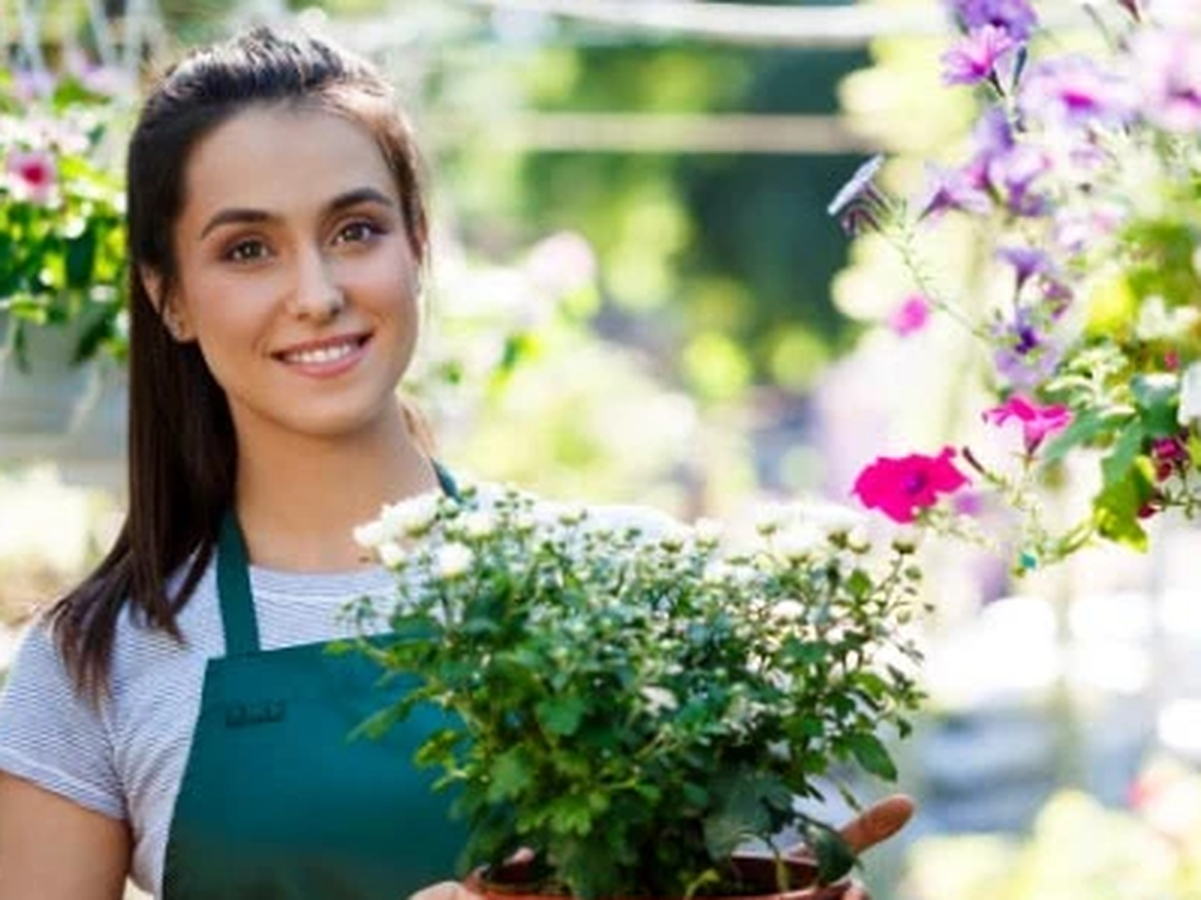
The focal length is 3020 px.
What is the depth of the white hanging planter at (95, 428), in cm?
317.2
